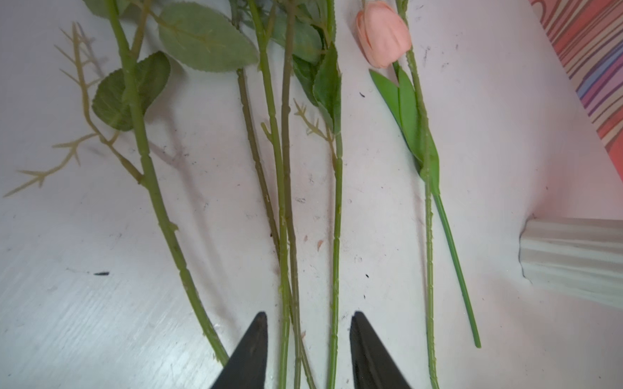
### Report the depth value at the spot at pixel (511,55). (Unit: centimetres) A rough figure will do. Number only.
30

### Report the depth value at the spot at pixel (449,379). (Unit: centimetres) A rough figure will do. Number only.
24

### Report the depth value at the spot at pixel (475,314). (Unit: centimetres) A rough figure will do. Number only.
26

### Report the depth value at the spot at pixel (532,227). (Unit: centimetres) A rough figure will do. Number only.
29

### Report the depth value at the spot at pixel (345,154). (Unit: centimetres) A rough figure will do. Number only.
19

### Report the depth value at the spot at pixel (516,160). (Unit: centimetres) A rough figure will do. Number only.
30

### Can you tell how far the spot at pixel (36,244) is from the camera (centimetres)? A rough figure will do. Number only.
12

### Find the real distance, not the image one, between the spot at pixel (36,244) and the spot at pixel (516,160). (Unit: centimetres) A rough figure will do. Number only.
43

